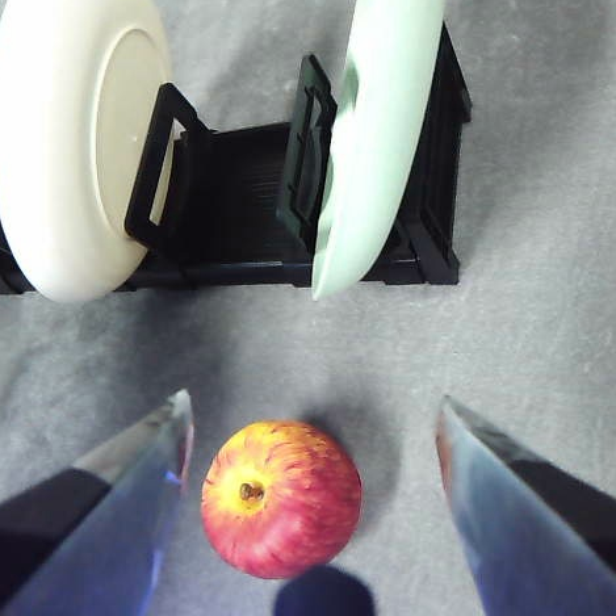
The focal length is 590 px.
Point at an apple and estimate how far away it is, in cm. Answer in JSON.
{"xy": [283, 490], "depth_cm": 25.8}
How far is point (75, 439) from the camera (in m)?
0.400
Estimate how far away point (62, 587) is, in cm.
7.7
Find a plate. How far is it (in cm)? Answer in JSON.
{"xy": [82, 61], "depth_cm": 27.0}
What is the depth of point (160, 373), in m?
0.390
